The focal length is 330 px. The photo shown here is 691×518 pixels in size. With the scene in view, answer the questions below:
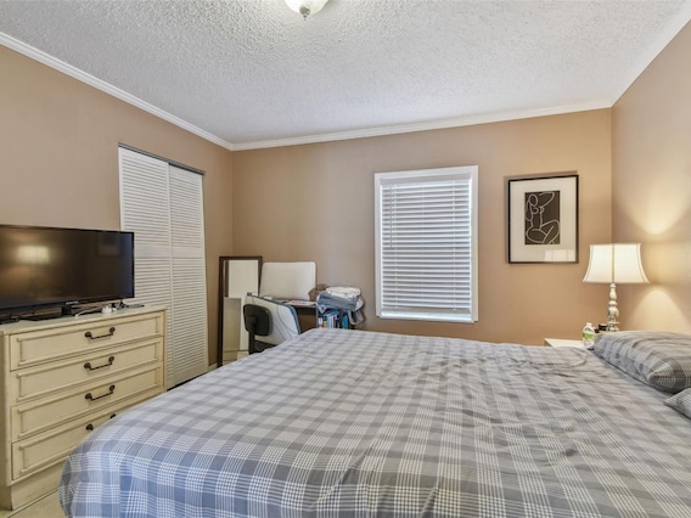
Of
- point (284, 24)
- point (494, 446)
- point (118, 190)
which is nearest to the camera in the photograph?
point (494, 446)

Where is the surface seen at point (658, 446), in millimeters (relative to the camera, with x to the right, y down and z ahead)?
(900, 539, 913)

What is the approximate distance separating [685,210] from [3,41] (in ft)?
13.5

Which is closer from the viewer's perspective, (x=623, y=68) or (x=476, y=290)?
(x=623, y=68)

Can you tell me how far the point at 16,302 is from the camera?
2.01 m

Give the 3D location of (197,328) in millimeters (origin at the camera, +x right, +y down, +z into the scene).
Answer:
(-1540, 734, 3606)

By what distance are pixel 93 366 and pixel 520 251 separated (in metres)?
3.36

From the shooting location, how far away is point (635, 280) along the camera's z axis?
207 centimetres

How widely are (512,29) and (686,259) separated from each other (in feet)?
5.42

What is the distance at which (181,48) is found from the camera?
7.16ft

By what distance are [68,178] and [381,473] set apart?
2854 mm

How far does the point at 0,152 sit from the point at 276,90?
1.78m

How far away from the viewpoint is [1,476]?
180cm

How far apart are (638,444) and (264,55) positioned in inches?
105

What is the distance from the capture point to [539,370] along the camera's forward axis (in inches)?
62.9

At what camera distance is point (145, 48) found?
86.6 inches

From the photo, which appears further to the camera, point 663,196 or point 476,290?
point 476,290

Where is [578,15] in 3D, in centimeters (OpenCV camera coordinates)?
(130, -136, 180)

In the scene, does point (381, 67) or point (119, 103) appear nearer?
point (381, 67)

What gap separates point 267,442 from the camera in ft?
3.31

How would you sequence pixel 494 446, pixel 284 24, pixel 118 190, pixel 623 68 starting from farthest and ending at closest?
1. pixel 118 190
2. pixel 623 68
3. pixel 284 24
4. pixel 494 446

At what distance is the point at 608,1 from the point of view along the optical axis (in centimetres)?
170

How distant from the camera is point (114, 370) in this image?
2.28m
